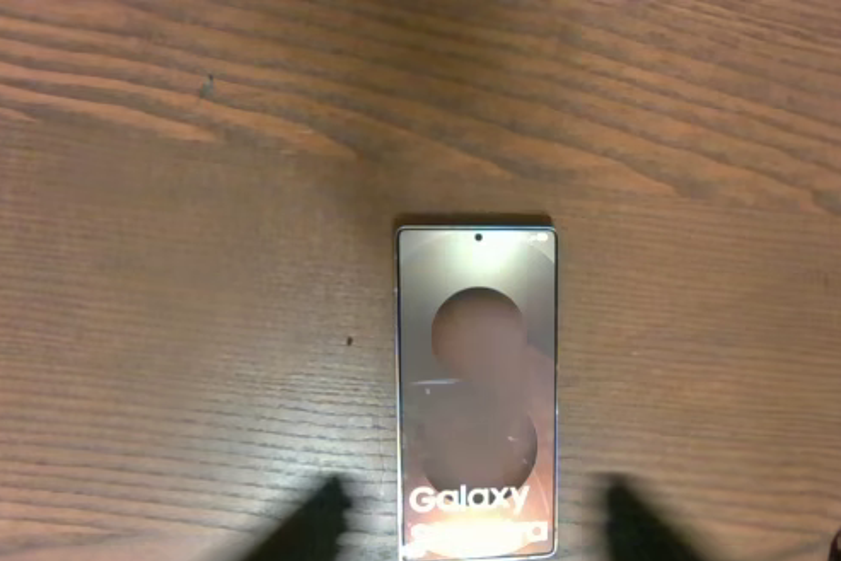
1. How long is the phone at column 478, row 466 in actual size, in cm? Answer in a sentence.
A ruler laid along the phone at column 478, row 466 would read about 16.0 centimetres.
2. Teleop here, how wide is the phone at column 478, row 466 so I can set the jaws, in cm? Answer in a sentence.
The physical width of the phone at column 478, row 466 comes out to 7.5 centimetres.
3. How much distance separates the camera from the phone at column 478, row 466, in cm? Answer in a sentence.
The distance between the lens and the phone at column 478, row 466 is 26.7 centimetres.
